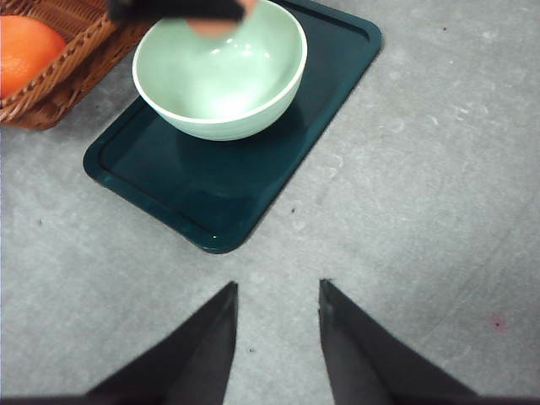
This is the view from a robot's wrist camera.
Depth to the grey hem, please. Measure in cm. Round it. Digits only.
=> No grey hem in view
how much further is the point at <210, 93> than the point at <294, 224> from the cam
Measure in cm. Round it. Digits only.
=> 5
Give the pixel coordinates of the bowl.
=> <221, 71>
